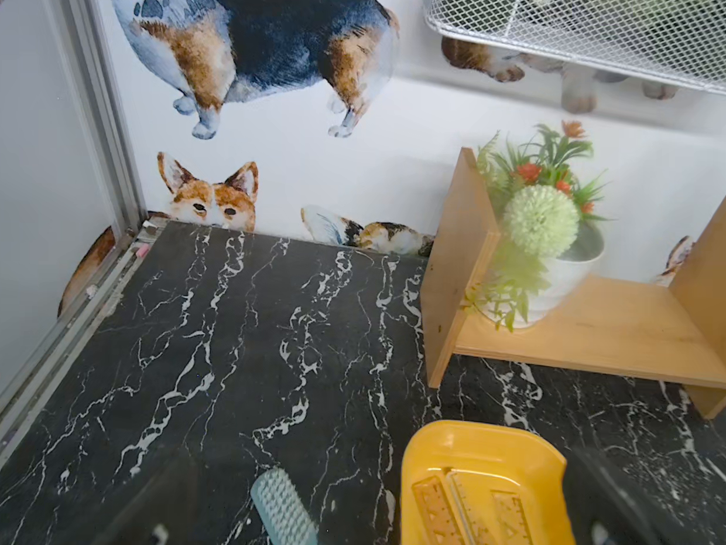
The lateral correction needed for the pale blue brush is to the left.
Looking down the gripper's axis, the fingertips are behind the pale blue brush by 0.14 metres.
